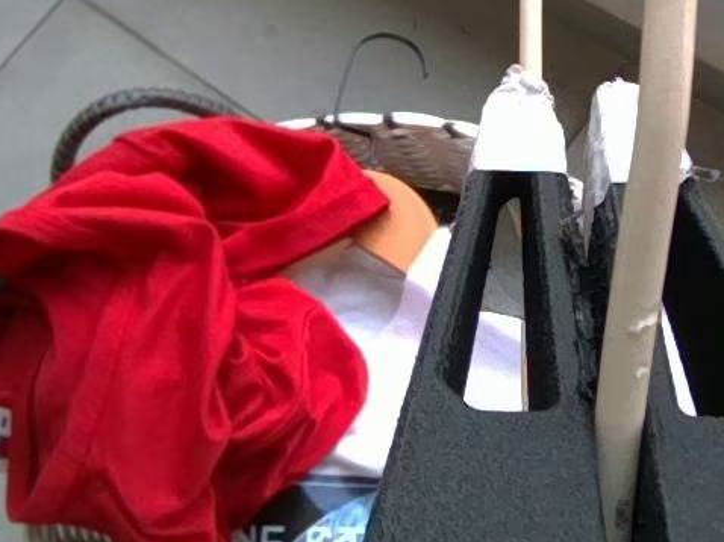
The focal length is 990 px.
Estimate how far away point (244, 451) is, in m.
0.431
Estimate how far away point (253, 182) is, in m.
0.473
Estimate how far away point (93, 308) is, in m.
0.433
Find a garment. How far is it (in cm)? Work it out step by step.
Position in the image: (152, 370)
Opposite edges: (8, 512), (331, 141)
Span in pixels = √((331 - 8)² + (512 - 141)²) = 492 px
True span ≈ 22.4 cm
Depth = focal length × true span / span in pixels = 990 × 22.4 / 492 = 45.1 cm
